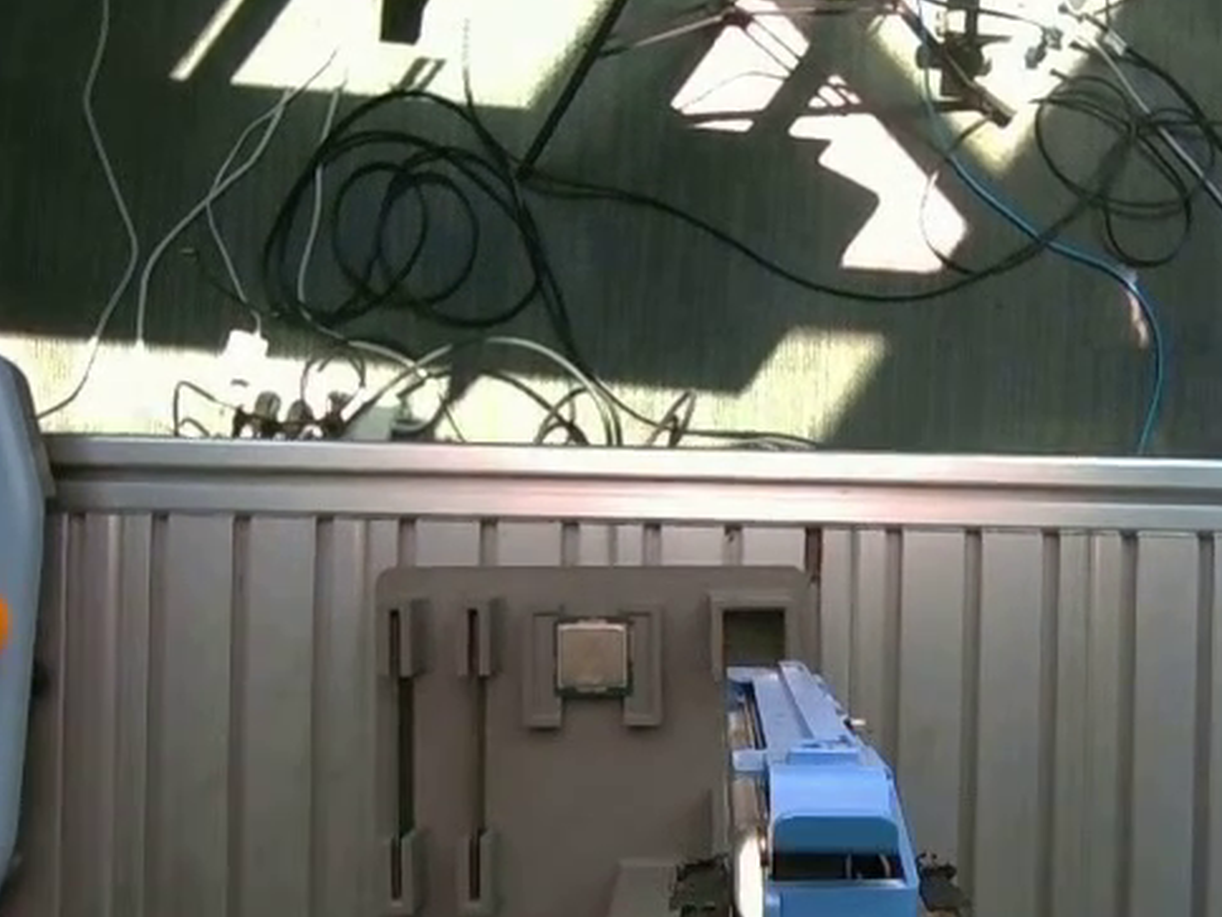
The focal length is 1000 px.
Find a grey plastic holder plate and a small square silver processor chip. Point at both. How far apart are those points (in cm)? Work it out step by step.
Grey plastic holder plate: pixel (521, 789), depth ≈ 47.5 cm
Small square silver processor chip: pixel (594, 647), depth ≈ 46.6 cm
Gap across the image ≈ 7.8 cm
Depth gap = 47.5 - 46.6 = 0.9 cm
Distance = √(gap across the image² + depth gap²) = √(7.8² + 0.9²) = 7.9 cm
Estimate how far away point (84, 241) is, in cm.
128.9
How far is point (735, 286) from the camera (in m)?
1.319
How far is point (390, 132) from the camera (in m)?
1.301
